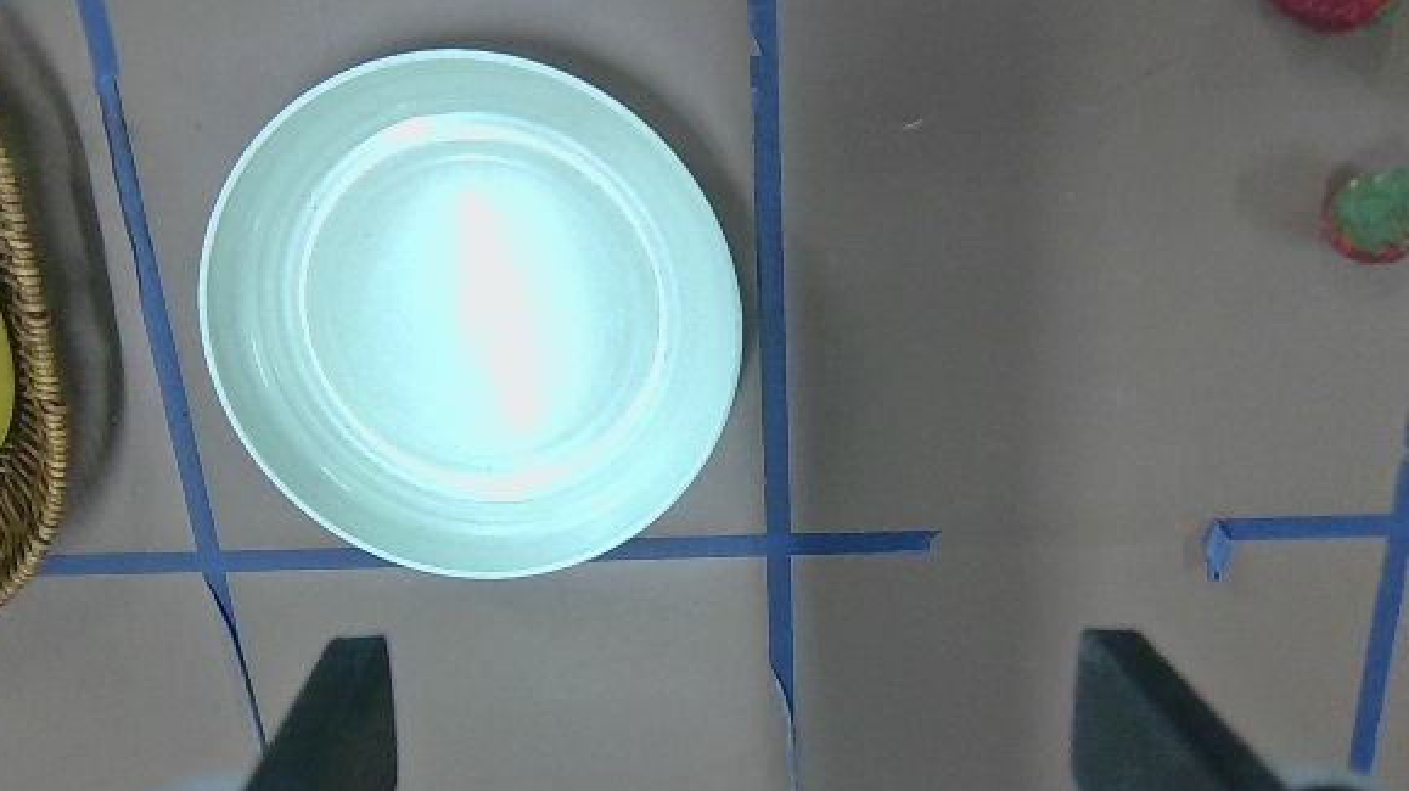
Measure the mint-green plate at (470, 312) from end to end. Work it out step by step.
Physical span: about 19.6 cm
Edge pixels: (200, 312), (741, 312)
Apparent span = 741 - 200 = 541 px
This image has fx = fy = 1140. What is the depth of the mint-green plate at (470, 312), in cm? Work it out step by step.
Distance from the camera = focal length * physical span / apparent span = 1140 * 19.6 / 541 = 41.3 cm
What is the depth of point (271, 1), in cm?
39.9
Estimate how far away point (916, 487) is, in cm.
44.4
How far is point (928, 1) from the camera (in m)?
0.384
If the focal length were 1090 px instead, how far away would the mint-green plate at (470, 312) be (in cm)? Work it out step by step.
Distance from the camera = focal length * physical span / apparent span = 1090 * 19.6 / 541 = 39.5 cm
